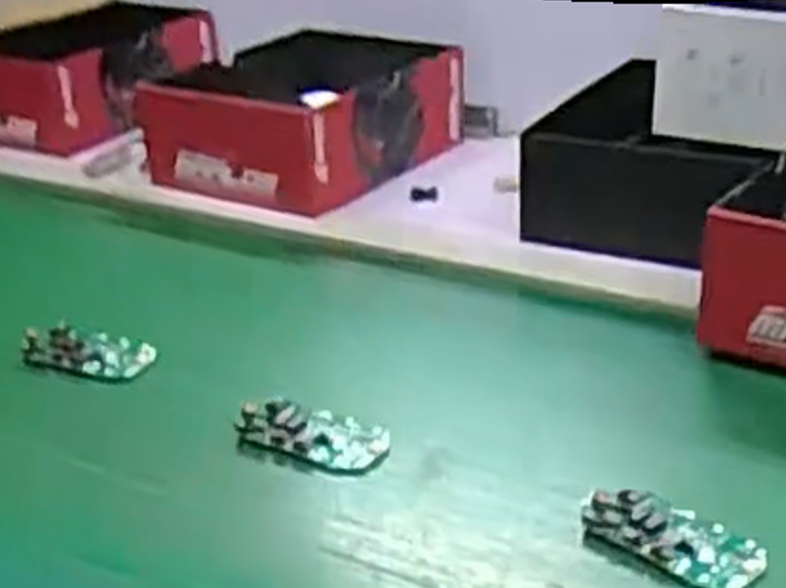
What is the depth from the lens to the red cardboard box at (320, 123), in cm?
109.6
